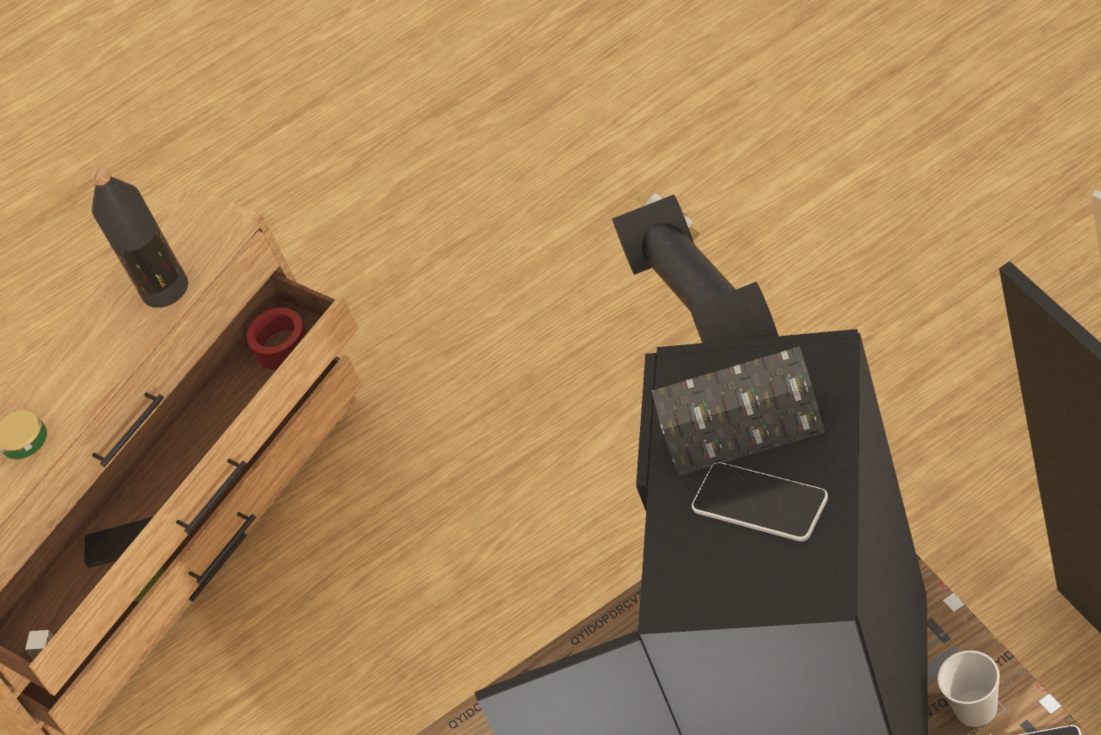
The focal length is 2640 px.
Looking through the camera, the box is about 10.1 ft away.
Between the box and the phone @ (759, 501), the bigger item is the box.
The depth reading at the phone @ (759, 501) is 10.1 ft.
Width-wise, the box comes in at 0.4 ft.
